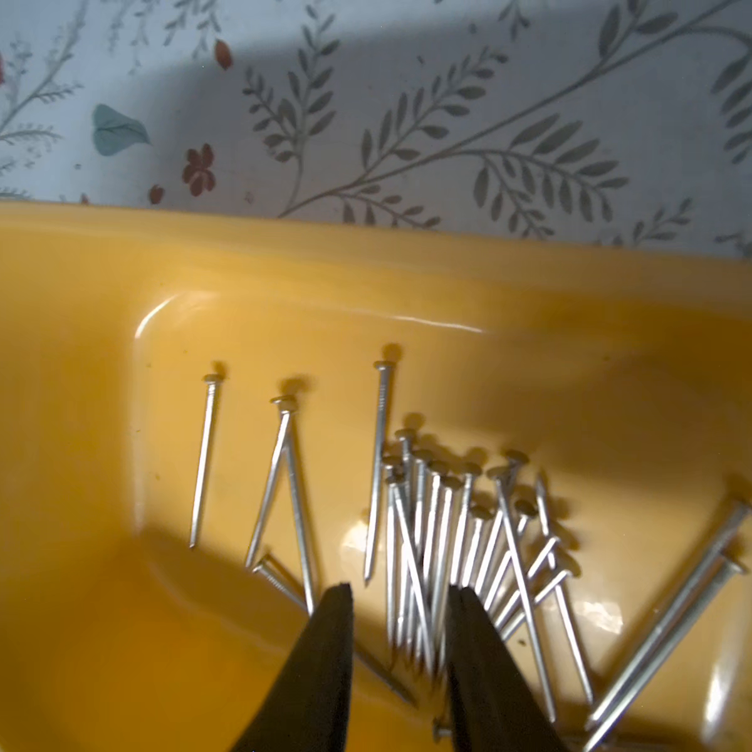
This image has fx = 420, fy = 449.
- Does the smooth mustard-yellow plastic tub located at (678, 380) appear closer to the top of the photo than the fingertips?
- Yes.
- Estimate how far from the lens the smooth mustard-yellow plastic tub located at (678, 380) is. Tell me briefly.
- About 0.104 metres.
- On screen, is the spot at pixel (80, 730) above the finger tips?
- No.
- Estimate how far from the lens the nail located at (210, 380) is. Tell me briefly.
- About 0.156 metres.
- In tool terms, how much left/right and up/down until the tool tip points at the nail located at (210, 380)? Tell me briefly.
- 0.073 metres left and 0.014 metres up, roughly.
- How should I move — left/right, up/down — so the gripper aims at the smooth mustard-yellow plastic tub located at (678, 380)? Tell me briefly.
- Move the gripper 0.067 metres right and 0.039 metres up.
